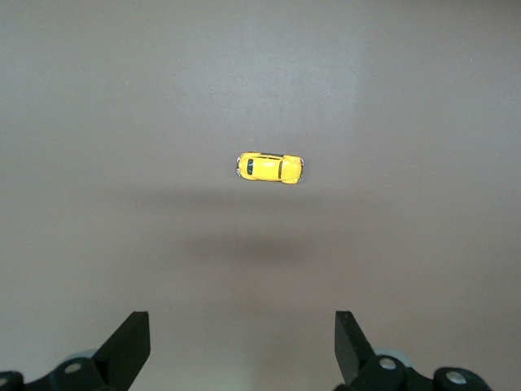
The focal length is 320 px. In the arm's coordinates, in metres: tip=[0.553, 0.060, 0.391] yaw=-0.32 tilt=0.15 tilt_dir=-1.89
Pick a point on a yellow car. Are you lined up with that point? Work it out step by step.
Yellow car: pixel (256, 166)
Spot straight below the gripper: (256, 180)
Gap right in the picture ≈ 0.000 m
Gap up in the picture ≈ 0.029 m
Picture right, in the arm's axes = (cos(yaw), sin(yaw)) = (cos(-0.32), sin(-0.32)) = (0.949, -0.315)
Picture up, in the arm's axes = (-sin(yaw), cos(yaw)) = (0.315, 0.949)
Move = gap right × picture right + gap up × picture up = 0.000 × (0.949, -0.315) + 0.029 × (0.315, 0.949) = (0.009, 0.028) m
Goal = tip + move = (0.553, 0.060) + (0.009, 0.028) = (0.562, 0.088) m
Length of the move = √(0.009² + 0.028²) = 0.029 m
Lined up (within 0.02 m)? 0.029 ≥ 0.02, so no
